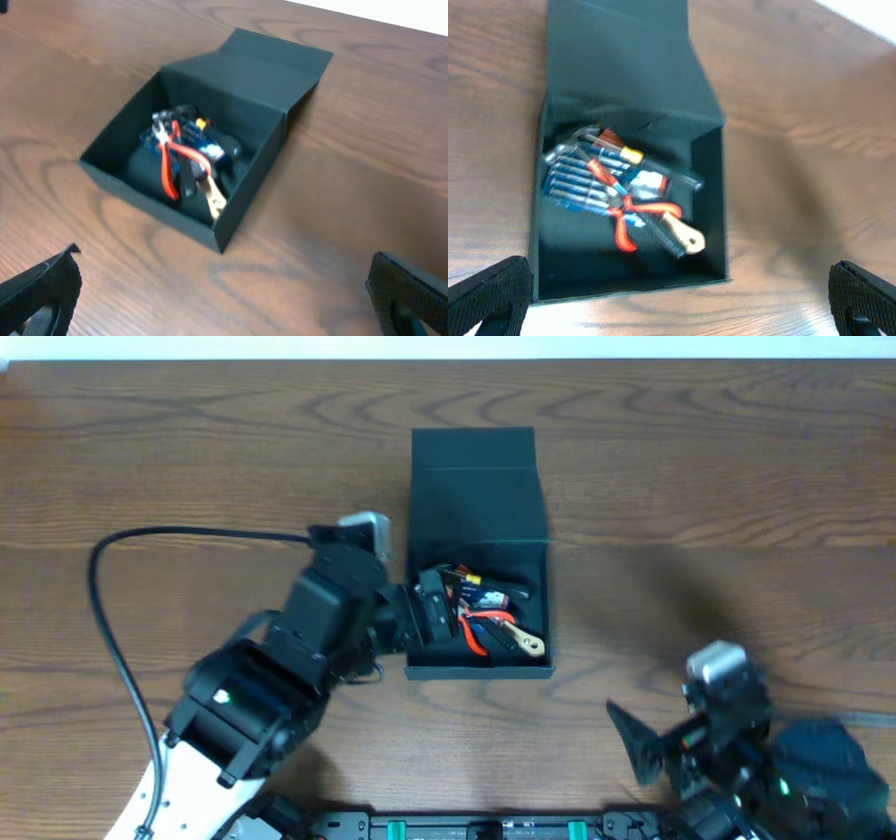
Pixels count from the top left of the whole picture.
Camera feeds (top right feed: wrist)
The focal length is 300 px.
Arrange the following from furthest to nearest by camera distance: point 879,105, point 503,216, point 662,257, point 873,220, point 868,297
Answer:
point 879,105 > point 873,220 > point 662,257 > point 503,216 > point 868,297

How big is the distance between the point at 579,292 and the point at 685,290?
0.519 feet

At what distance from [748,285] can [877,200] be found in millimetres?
389

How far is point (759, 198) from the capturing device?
18.50 inches

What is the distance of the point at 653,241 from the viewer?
373 millimetres

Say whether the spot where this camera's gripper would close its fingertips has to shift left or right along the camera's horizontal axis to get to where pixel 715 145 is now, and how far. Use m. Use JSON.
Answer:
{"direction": "right", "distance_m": 0.051}

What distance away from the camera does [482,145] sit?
1.018ft

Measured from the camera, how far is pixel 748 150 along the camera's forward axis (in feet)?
1.566

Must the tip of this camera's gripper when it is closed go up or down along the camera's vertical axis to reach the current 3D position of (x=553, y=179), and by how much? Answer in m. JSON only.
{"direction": "up", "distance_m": 0.022}

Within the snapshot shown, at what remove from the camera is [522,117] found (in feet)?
1.091

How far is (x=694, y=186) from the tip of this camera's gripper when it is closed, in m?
0.242

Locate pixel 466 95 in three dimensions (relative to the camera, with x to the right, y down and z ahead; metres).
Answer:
(-0.208, -0.073, 0.312)

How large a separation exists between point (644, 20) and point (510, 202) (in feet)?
0.974

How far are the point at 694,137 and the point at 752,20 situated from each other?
0.286 metres

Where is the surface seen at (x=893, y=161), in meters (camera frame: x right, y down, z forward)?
(0.518, -0.014, 0.683)

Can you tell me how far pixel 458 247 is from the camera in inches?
11.26

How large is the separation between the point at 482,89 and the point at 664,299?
0.310m

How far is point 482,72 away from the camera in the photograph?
1.058 feet

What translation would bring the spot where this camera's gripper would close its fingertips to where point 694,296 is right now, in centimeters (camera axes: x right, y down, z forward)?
(2.7, 13.1, 29.2)

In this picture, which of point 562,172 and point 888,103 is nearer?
point 562,172

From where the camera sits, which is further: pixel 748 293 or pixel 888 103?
pixel 888 103

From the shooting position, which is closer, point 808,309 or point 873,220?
point 808,309

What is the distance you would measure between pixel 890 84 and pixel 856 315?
0.874m

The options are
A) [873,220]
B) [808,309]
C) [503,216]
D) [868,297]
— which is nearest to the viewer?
[868,297]

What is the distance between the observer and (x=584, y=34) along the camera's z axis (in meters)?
0.345

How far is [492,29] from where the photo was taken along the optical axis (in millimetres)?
335

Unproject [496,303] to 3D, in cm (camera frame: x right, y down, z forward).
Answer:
(-4.6, 3.5, 8.0)
